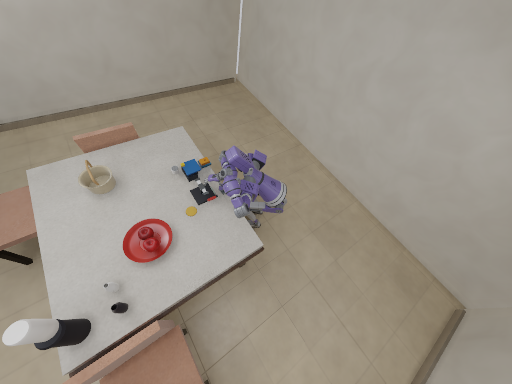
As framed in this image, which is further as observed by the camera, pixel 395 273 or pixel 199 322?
pixel 395 273

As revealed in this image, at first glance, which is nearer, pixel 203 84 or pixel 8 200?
pixel 8 200

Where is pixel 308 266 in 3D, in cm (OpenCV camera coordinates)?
(59.9, 85.0, 223.7)

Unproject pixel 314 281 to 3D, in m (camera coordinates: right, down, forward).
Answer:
(0.644, 0.985, 2.159)

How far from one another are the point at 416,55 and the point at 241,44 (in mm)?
2890

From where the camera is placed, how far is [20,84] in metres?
2.37

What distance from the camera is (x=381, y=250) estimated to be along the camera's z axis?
2.48m

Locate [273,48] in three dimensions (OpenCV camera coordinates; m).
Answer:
(0.267, -2.188, 2.991)

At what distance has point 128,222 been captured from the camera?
4.847 feet

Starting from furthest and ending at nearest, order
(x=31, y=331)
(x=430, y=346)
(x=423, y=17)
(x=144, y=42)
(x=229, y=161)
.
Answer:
(x=144, y=42) > (x=430, y=346) > (x=423, y=17) > (x=229, y=161) > (x=31, y=331)

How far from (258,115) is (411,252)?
3.10 meters

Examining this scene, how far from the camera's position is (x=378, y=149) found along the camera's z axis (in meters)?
2.32

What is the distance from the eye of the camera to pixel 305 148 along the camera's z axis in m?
3.29

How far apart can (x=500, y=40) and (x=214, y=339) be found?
3.15 m

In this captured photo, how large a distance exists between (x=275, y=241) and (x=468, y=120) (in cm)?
205.8

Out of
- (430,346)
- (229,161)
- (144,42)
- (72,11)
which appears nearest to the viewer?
(229,161)

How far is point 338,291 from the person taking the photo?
214.1cm

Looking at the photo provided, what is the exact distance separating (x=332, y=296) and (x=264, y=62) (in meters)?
3.55

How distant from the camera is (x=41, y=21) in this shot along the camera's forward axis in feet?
6.94

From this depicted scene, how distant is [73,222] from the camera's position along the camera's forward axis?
1.42 meters

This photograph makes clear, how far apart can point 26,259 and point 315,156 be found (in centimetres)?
359.3

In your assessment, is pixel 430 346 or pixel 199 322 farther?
pixel 430 346

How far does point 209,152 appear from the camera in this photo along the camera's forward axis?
9.597 ft
